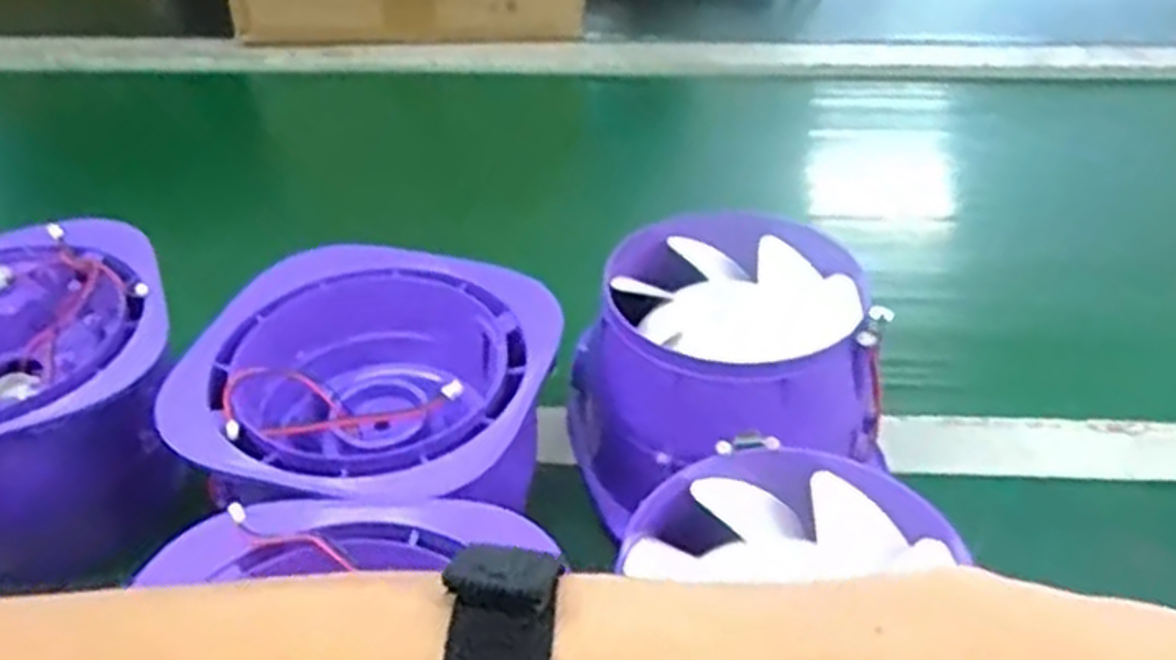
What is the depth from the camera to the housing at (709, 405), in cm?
47.5
